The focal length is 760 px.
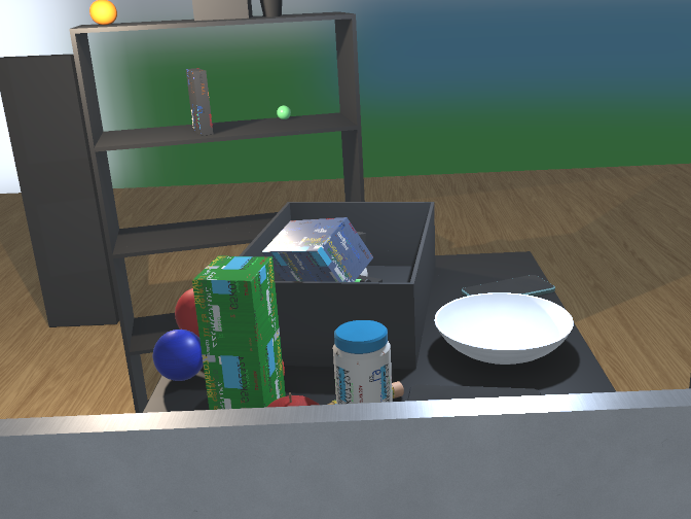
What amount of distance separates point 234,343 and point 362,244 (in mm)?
290

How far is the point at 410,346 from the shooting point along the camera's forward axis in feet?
3.22

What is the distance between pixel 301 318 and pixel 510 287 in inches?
15.34

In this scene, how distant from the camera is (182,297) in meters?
1.10

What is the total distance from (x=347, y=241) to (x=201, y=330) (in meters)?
0.28

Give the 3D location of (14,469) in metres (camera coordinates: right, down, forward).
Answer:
(-0.204, 0.129, 0.477)

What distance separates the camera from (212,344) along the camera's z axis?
31.82 inches

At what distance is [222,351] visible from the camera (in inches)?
31.83

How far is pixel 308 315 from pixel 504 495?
543mm

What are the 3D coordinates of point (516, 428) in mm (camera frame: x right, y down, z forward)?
(105, 103, 460)

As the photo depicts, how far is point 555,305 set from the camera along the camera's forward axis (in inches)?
41.28

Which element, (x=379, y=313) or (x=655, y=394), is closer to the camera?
(x=655, y=394)

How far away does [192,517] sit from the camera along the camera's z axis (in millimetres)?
487

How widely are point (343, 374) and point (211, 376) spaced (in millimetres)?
142

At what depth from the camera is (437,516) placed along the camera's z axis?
483 mm

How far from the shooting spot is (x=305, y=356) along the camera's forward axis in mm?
1015

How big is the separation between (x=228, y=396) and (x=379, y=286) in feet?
0.80

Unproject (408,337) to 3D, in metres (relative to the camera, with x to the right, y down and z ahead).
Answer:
(0.082, 0.101, 0.979)

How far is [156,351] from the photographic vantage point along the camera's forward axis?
977 mm
